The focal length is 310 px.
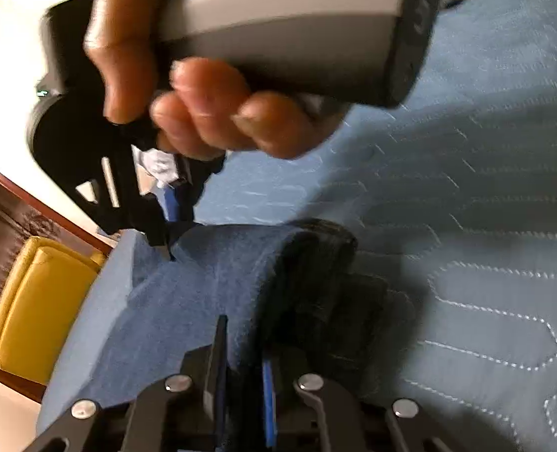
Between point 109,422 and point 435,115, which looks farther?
point 435,115

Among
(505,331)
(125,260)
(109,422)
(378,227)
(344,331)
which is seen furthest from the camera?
(125,260)

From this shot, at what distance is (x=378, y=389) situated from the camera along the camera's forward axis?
0.351 ft

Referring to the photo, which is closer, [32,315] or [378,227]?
[378,227]

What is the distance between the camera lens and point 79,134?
0.393ft

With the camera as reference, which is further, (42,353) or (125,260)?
(42,353)

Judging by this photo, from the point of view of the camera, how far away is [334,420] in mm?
59

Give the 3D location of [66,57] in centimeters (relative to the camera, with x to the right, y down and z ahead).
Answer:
(-8.3, -7.1, 8.8)

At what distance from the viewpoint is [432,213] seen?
0.140 m

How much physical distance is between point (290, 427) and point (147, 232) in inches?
6.93

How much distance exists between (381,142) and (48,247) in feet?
5.647

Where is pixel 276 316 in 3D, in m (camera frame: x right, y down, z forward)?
(0.000, 0.033, 0.109)

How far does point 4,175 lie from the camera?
61.76 inches

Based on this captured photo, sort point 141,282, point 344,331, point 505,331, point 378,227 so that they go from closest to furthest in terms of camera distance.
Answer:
point 505,331 < point 344,331 < point 378,227 < point 141,282

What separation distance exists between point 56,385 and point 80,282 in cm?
70.0

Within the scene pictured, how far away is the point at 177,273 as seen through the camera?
0.202 m

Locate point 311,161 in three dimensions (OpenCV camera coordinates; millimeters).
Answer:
(30, -58, 270)

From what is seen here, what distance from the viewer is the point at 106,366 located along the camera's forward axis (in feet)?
0.726

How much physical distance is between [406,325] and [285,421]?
0.251ft

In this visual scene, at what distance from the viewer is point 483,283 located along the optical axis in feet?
0.329

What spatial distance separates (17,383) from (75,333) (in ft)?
5.881

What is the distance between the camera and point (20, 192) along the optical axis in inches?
65.30

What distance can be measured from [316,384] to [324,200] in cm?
15.7
